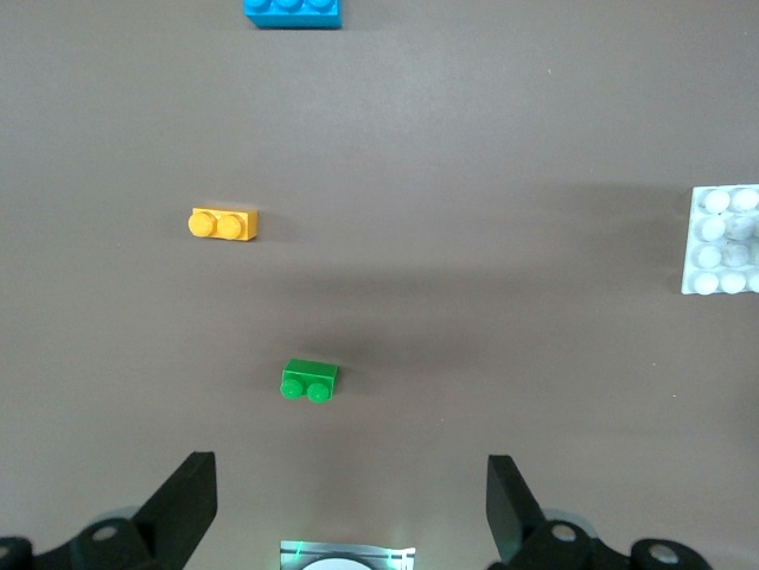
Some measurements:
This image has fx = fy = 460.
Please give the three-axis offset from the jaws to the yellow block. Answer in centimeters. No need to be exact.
Should be 16cm left, 10cm up and 35cm forward.

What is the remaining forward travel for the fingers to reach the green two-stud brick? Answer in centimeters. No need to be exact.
About 37cm, forward only.

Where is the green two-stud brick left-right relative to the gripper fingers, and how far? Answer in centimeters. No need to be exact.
Maybe 8cm left.

